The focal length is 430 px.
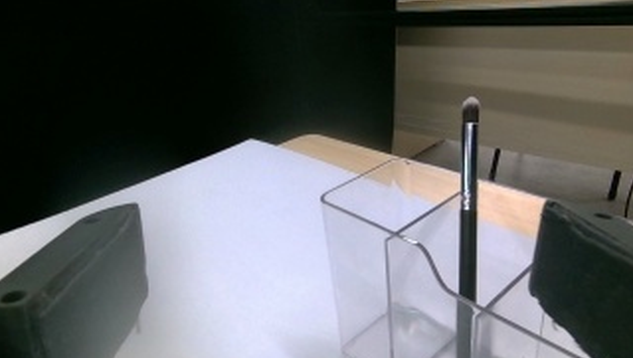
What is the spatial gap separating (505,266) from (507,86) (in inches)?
52.61

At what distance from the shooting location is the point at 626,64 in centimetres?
113.8

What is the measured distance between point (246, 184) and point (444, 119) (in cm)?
129.1

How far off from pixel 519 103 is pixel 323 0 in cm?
69.0

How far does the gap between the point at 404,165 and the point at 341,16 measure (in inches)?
44.93

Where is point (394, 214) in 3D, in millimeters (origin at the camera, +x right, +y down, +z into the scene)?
(42, 20, 236)

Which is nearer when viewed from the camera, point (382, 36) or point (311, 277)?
point (311, 277)

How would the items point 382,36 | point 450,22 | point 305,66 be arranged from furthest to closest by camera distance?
1. point 305,66
2. point 382,36
3. point 450,22

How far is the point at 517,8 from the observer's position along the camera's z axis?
96.2 cm

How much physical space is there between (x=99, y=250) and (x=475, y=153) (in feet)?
0.547

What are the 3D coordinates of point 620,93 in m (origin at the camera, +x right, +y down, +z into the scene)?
(0.804, -0.225, 1.172)

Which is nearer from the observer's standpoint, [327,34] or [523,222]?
[523,222]

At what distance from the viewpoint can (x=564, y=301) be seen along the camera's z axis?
0.276 ft

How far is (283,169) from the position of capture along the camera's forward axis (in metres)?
0.484

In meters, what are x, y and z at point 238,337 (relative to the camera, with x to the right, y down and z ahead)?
(-0.049, 0.099, 0.263)

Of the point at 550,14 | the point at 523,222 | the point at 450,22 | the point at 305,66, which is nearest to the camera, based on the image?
the point at 523,222

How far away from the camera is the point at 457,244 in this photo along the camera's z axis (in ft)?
0.686

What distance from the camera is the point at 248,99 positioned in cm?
133.5

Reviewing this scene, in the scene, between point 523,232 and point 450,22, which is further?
point 450,22

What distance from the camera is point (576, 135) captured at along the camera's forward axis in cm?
129.2

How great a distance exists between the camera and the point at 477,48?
4.647ft

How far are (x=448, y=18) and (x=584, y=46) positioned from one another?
416 millimetres

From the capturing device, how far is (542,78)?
4.279 ft
